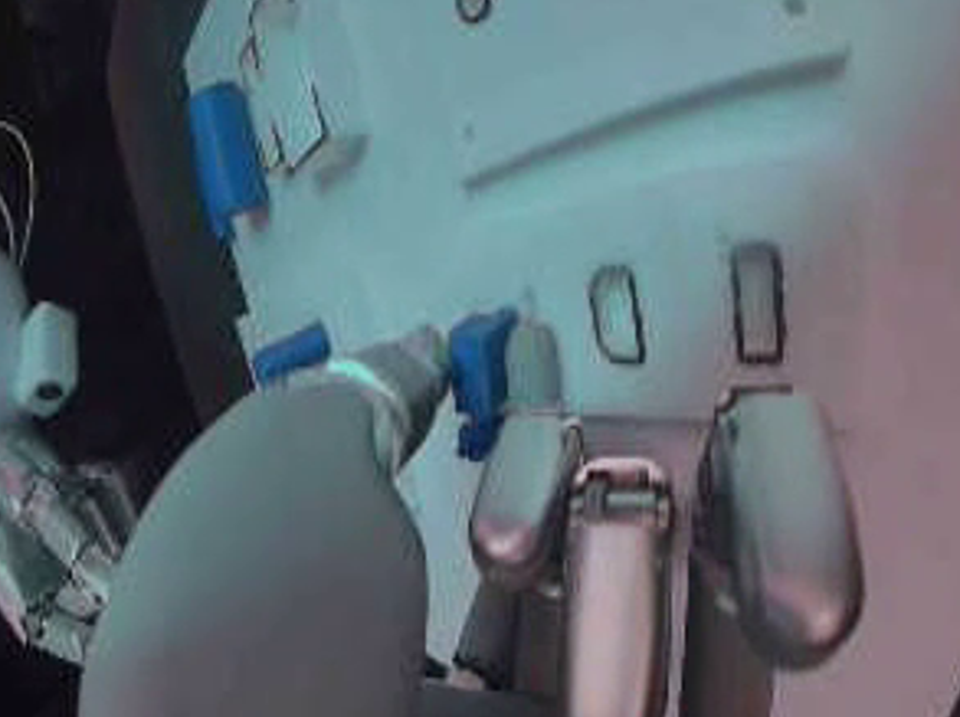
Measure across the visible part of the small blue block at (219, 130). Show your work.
Actual size ≈ 5.9 cm
Endpoints: (209, 86), (238, 210)
Size in pixels = √((238 − 209)² + (210 − 86)²) = 127 px
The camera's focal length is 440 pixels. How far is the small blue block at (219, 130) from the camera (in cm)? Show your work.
Distance from the camera = focal length × actual size ÷ size in pixels = 440 × 5.9 ÷ 127 = 20.4 cm
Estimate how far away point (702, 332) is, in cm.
10.0
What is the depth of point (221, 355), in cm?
36.7
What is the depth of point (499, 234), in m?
0.135
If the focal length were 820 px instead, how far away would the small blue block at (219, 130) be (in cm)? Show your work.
Distance from the camera = focal length × actual size ÷ size in pixels = 820 × 5.9 ÷ 127 = 38.1 cm
